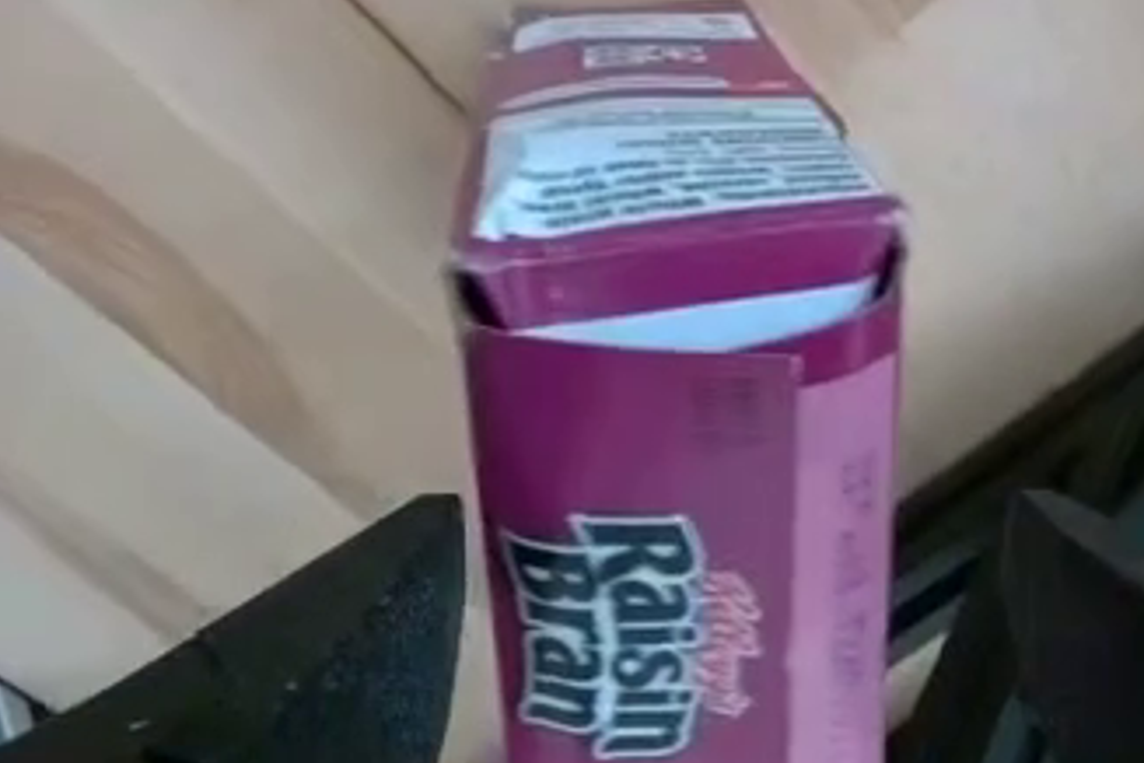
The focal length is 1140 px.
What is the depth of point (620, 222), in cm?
9.7
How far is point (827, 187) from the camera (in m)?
0.100
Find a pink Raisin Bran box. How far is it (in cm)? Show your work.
Pixel: (669, 439)
Edges: (470, 442), (893, 425)
Size in pixels = √((893 − 470)² + (442 − 425)²) = 423 px
Actual size ≈ 3.7 cm
Distance from the camera = focal length × actual size ÷ size in pixels = 1140 × 3.7 ÷ 423 = 10.0 cm
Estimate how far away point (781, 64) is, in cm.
14.7
